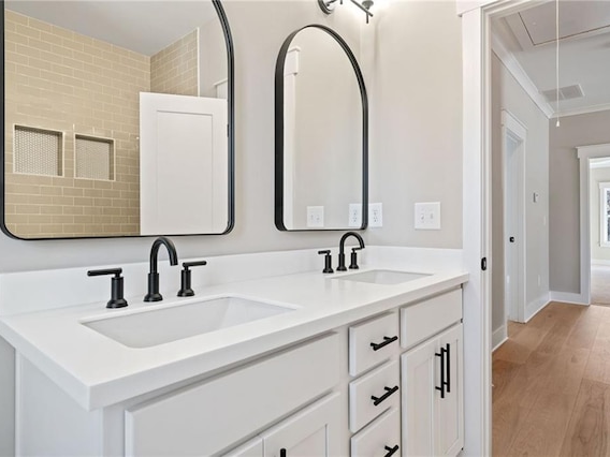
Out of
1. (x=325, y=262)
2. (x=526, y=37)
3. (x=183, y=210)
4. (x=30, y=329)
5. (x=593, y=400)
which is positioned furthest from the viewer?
(x=526, y=37)

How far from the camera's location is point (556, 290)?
196 inches

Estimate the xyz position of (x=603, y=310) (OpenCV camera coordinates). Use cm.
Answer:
(358, 99, 448)

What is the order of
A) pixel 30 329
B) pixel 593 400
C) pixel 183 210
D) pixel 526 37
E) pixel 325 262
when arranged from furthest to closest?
pixel 526 37
pixel 593 400
pixel 325 262
pixel 183 210
pixel 30 329

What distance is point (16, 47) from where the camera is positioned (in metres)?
0.92

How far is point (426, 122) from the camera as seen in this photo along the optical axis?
68.1 inches

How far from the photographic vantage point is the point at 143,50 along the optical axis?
1140 mm

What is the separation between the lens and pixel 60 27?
3.22 ft

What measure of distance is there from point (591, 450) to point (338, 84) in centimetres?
213

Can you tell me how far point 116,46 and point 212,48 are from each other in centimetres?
33

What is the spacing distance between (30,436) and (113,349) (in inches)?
16.2

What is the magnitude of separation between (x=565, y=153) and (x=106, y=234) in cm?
568

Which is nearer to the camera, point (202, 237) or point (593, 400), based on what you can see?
point (202, 237)

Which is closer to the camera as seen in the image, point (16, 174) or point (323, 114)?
point (16, 174)

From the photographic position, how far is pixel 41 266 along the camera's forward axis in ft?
3.11

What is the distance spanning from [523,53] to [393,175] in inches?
93.8

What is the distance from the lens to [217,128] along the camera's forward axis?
1324mm

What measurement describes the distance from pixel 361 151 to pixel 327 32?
1.90 feet

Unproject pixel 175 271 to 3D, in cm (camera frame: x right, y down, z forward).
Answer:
(-40, 14, 119)

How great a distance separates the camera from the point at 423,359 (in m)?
1.29

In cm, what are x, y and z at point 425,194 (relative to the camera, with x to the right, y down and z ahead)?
(56, -16, 173)

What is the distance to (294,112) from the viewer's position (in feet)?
5.35

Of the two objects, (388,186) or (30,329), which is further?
(388,186)
